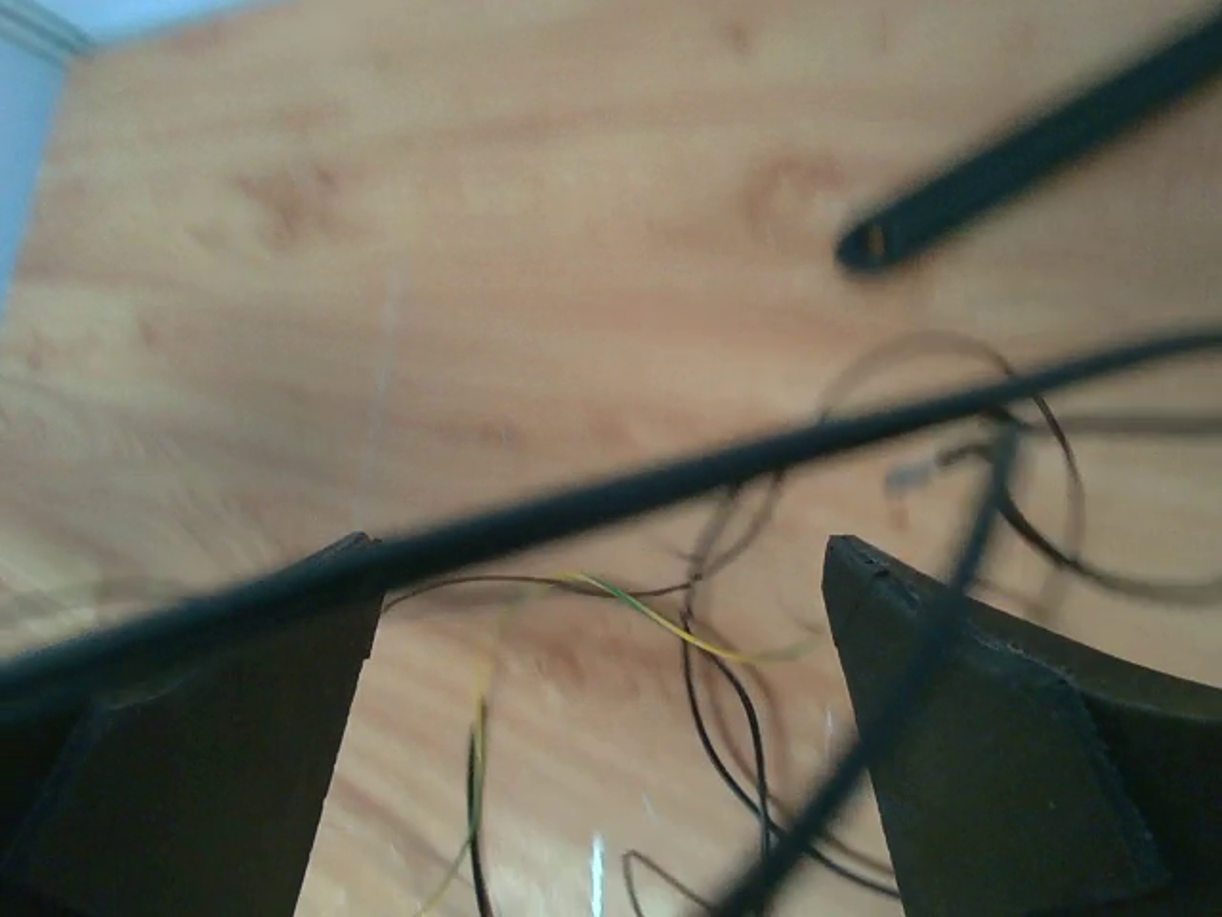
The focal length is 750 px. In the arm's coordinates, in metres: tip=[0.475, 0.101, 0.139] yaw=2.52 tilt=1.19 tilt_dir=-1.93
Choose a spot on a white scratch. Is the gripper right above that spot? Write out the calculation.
White scratch: at (596, 841)
Spot straight below the gripper: (778, 586)
Error right in the image: about -0.074 m
Error up in the image: about -0.090 m
Image right, in the arm's axes = (cos(yaw), sin(yaw)) = (cos(2.52), sin(2.52)) = (-0.813, 0.582)
Image up, in the arm's axes = (-sin(yaw), cos(yaw)) = (-0.582, -0.813)
Move = error right * image right + error up * image up = -0.074 * (-0.813, 0.582) + (-0.090) * (-0.582, -0.813) = (0.113, 0.030) m
Target = tip + move = (0.475, 0.101) + (0.113, 0.030) = (0.588, 0.131) m
Distance to move = sqrt(0.113^2 + 0.030^2) = 0.117 m
Lined up (within 0.02 m)? 0.117 >= 0.02, so no
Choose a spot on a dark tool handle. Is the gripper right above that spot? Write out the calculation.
Dark tool handle: at (1079, 125)
Spot straight below the gripper: (778, 586)
Error right in the image: about 0.104 m
Error up in the image: about 0.128 m
Image right, in the arm's axes = (cos(yaw), sin(yaw)) = (cos(2.52), sin(2.52)) = (-0.813, 0.582)
Image up, in the arm's axes = (-sin(yaw), cos(yaw)) = (-0.582, -0.813)
Move = error right * image right + error up * image up = 0.104 * (-0.813, 0.582) + 0.128 * (-0.582, -0.813) = (-0.159, -0.044) m
Target = tip + move = (0.475, 0.101) + (-0.159, -0.044) = (0.316, 0.057) m
Distance to move = sqrt((-0.159)^2 + (-0.044)^2) = 0.165 m
Lined up (within 0.02 m)? 0.165 >= 0.02, so no
